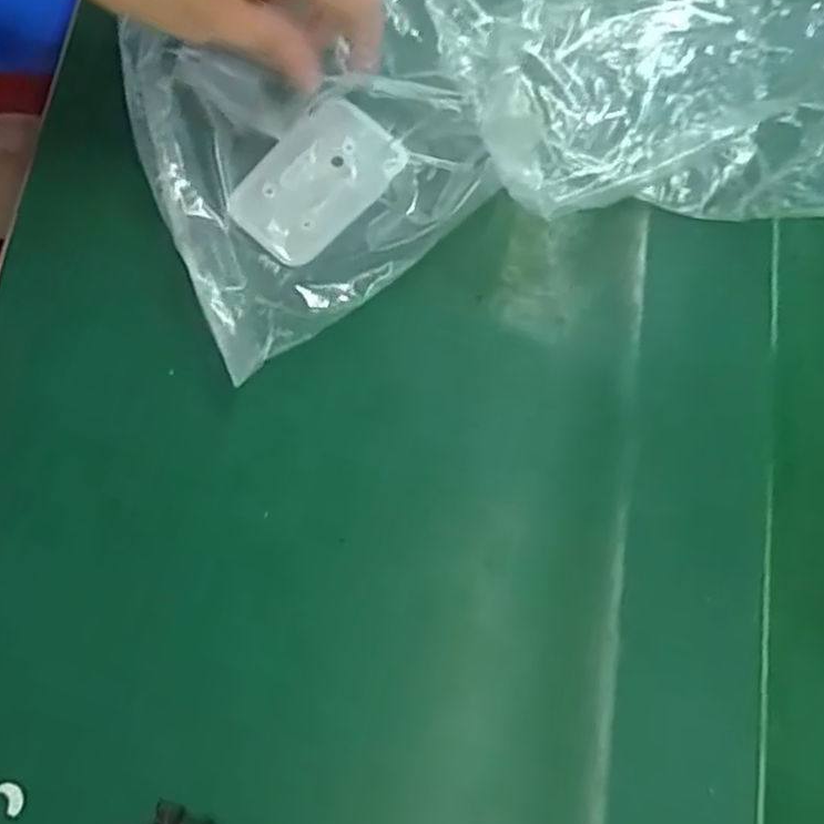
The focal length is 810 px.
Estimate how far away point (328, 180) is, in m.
0.312
